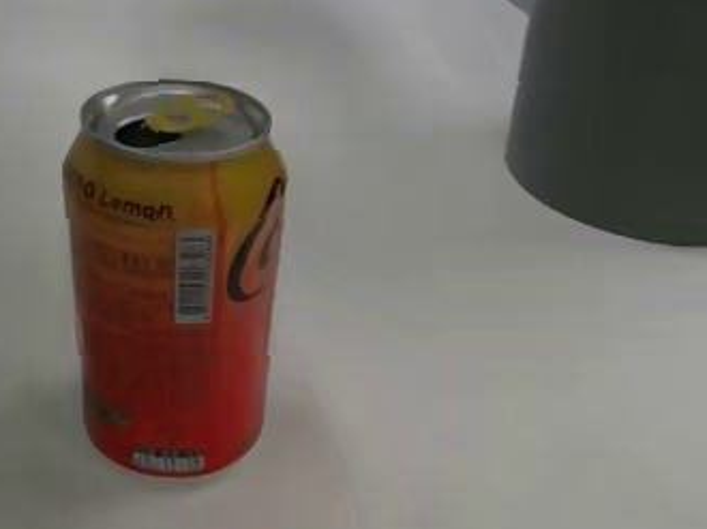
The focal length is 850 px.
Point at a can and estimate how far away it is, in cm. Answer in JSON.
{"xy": [176, 290], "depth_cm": 24.1}
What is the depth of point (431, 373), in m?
0.355
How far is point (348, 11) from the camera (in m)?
0.740
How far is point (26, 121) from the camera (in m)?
0.509
